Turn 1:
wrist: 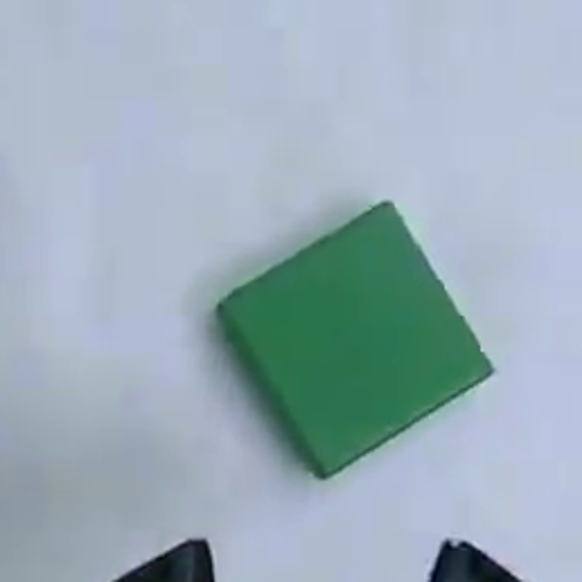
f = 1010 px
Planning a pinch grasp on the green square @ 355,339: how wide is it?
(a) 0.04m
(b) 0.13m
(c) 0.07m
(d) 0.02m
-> (a) 0.04m
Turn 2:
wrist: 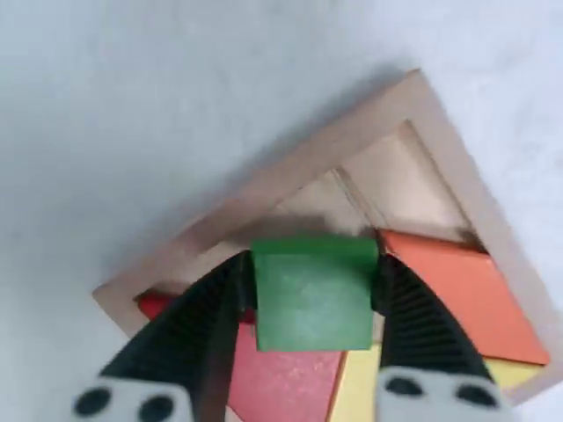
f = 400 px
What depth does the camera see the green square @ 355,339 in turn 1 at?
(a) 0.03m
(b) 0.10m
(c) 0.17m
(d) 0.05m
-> (c) 0.17m
